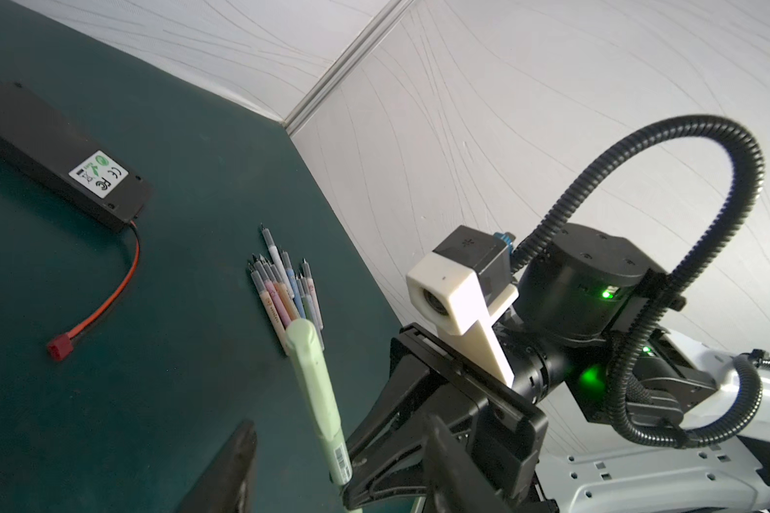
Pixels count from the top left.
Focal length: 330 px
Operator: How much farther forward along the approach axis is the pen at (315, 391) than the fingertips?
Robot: roughly 3.1 cm
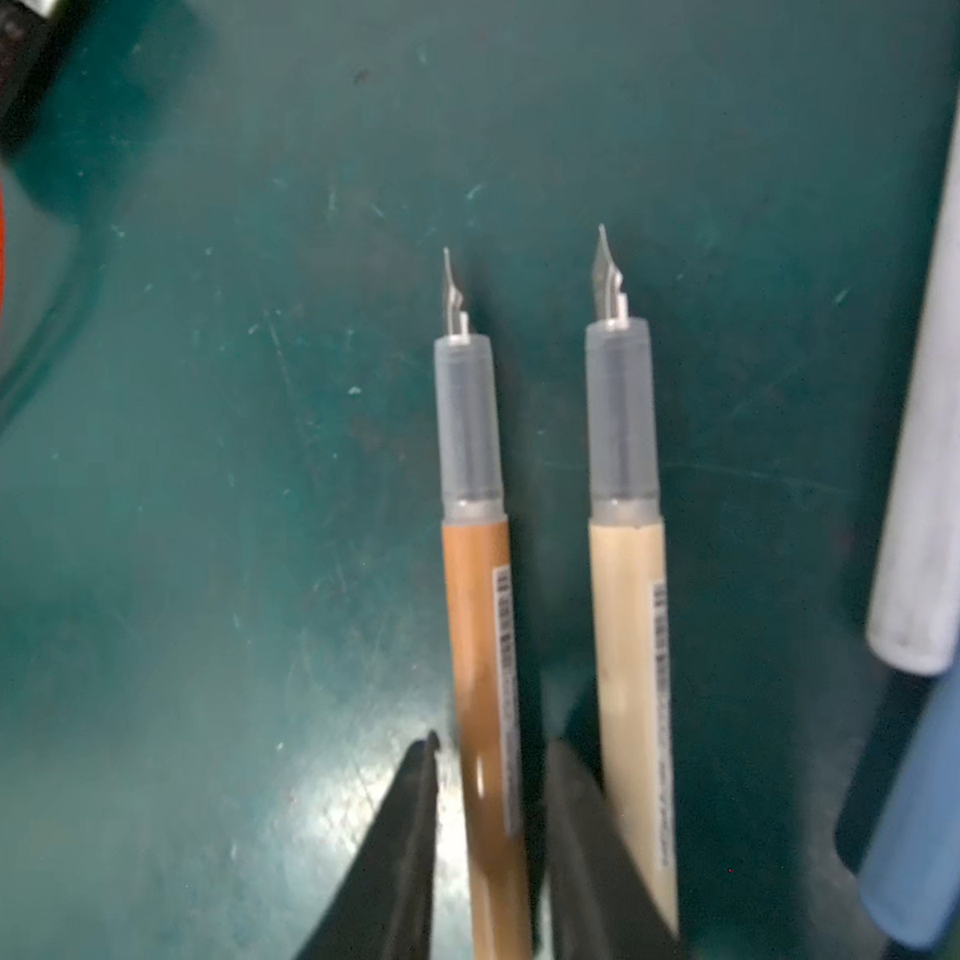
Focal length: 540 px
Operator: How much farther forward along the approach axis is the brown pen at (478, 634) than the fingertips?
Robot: roughly 0.9 cm
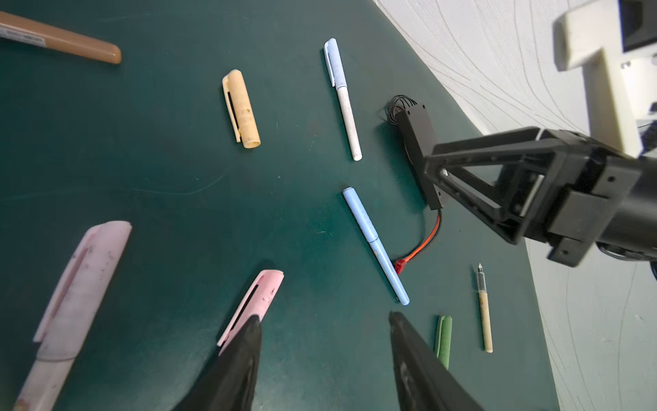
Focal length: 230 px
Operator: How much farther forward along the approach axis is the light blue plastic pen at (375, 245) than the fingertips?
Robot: roughly 13.2 cm
